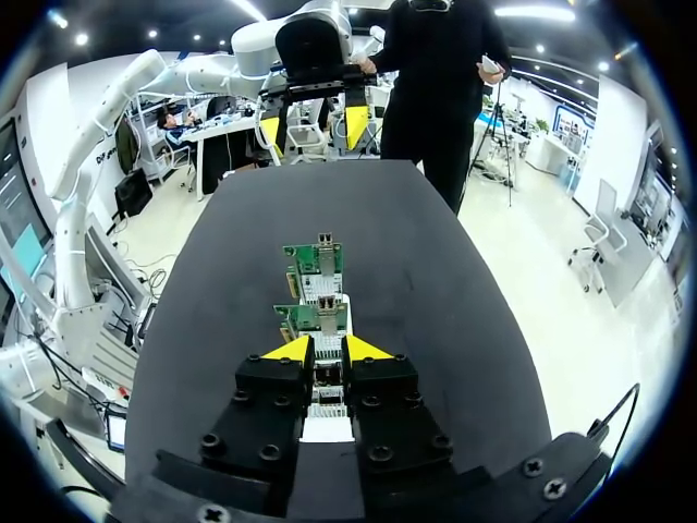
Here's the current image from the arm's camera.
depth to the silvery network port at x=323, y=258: 25 cm
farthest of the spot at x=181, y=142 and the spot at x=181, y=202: the spot at x=181, y=202
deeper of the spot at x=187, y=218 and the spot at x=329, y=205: the spot at x=187, y=218
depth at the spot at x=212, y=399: 25 cm
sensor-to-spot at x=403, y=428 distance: 5 cm
